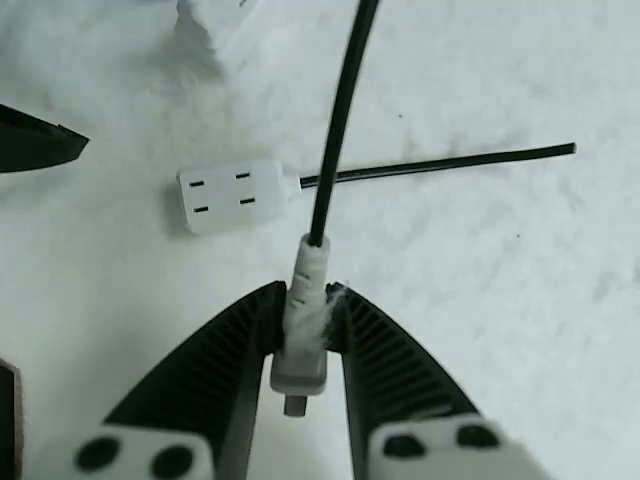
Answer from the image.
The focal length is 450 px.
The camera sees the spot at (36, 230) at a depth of 22.8 cm.
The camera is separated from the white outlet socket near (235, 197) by 22.7 cm.
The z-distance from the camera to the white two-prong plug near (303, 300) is 12.4 cm.
